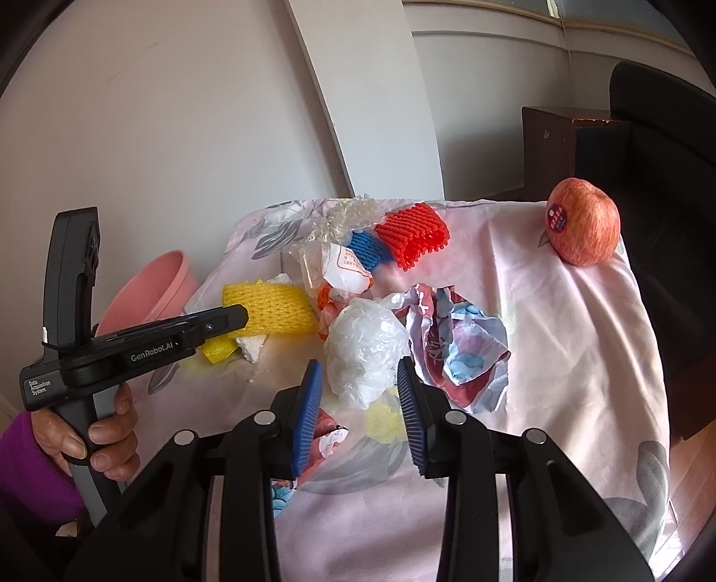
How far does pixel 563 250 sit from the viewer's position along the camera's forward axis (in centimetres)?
19.8

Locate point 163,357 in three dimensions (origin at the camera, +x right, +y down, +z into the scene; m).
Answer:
(-0.102, 0.032, 0.114)

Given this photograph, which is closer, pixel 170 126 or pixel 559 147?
pixel 559 147

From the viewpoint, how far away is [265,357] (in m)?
0.228

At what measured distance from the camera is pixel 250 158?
67.7 cm

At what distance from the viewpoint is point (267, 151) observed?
0.678 metres

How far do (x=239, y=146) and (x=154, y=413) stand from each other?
0.709 meters

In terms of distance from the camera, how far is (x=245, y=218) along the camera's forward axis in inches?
16.45

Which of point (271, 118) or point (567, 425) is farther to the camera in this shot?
point (271, 118)

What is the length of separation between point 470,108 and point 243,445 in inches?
46.25

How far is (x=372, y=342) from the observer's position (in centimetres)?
15.1

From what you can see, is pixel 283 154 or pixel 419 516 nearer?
pixel 419 516

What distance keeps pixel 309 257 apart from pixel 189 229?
761 mm

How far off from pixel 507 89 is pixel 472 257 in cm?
109.6

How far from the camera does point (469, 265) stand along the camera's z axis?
24.3 centimetres

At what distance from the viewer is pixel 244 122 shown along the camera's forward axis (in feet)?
1.986

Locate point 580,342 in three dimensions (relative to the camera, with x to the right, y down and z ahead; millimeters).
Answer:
(164, 35, 155)

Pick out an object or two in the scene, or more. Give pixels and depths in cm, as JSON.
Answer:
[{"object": "apple", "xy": [581, 228], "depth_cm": 17.1}]
